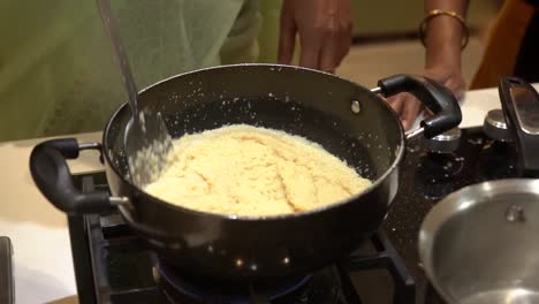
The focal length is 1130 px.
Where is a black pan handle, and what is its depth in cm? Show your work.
Position in the image: (61, 177)
Opposite edges: (39, 144), (92, 212)
Apparent span = sqrt((92 - 39)^2 + (212 - 144)^2) = 86 px
Real span: about 7.0 cm
Depth = focal length * real span / apparent span = 1130 * 7.0 / 86 = 92.0 cm
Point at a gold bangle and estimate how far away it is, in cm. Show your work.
Position in the image: (446, 14)
Opposite edges: (422, 22), (467, 28)
Apparent span = sqrt((467 - 422)^2 + (28 - 22)^2) = 45 px
Real span: about 6.4 cm
Depth = focal length * real span / apparent span = 1130 * 6.4 / 45 = 160.7 cm
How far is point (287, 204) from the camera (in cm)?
99.4
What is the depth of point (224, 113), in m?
1.14
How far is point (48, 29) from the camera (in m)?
1.36
